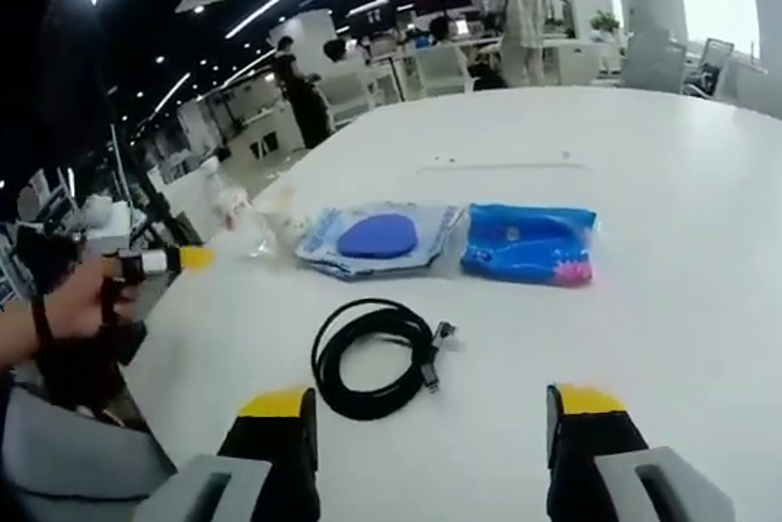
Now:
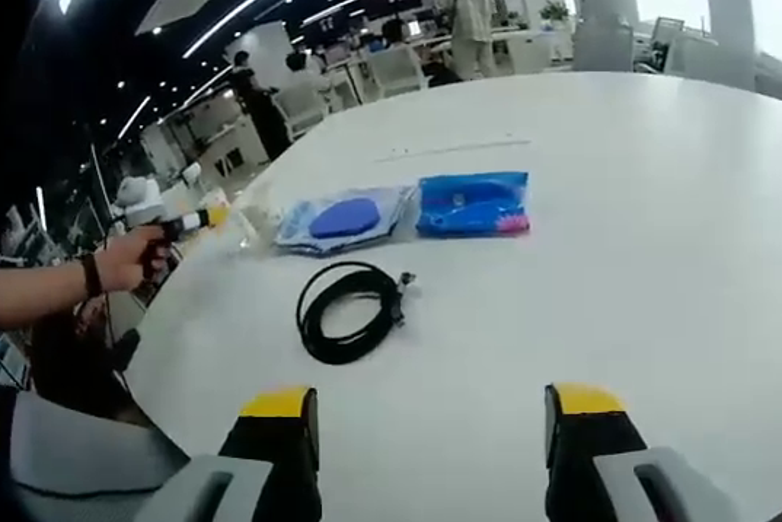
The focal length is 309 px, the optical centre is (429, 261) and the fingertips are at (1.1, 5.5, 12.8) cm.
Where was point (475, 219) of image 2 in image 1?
[530, 261]
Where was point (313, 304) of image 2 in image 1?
[332, 341]
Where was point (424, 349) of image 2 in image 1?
[458, 418]
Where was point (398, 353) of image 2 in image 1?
[427, 419]
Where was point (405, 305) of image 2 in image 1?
[440, 361]
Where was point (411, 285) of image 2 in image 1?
[450, 338]
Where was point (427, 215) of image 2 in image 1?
[474, 248]
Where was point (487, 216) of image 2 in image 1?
[544, 259]
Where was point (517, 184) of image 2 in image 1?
[582, 225]
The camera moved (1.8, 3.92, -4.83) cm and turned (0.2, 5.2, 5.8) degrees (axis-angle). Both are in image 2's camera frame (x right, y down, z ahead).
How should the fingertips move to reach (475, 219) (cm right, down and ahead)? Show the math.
In image 1: (530, 261)
Lens distortion: small
Corrected for the turn = (530, 261) rotated by (-0.2, -5.2, -5.8) degrees = (499, 254)
Shift in y = 254 - 219 = 35 px
Pixels from centre = 254 - 261 = -7 px
Depth = (focal length · move down - pixels from centre · move ahead) / shift = (309 · 3.92 - (-7) · (-4.83)) / 35 = (1211.28 - 33.81) / 35 = 1177.47 / 35 = 33.6 cm
Right of the camera = (x - centre x) · depth / focal length = (475 - 429) · 33.6 / 309 = 5.0 cm
Down from the camera = (y - centre y) · depth / focal length = (219 - 261) · 33.6 / 309 = -4.6 cm
From the fingertips = (right, down, depth) - fingertips = (5.0, -4.6, 33.6) - (1.1, 5.5, 12.8) = (3.9, -10.1, 20.8) cm
Between the fingers? no
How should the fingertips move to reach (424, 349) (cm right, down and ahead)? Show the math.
In image 1: (458, 418)
Lens distortion: too large to triangulate
Estimated depth ≈ 24.9 cm
Right of the camera ≈ -0.4 cm
Down from the camera ≈ 7.3 cm
From the fingertips = (right, down, depth) - fingertips = (-0.4, 7.3, 24.9) - (1.1, 5.5, 12.8) = (-1.5, 1.8, 12.1) cm
Between the fingers? no
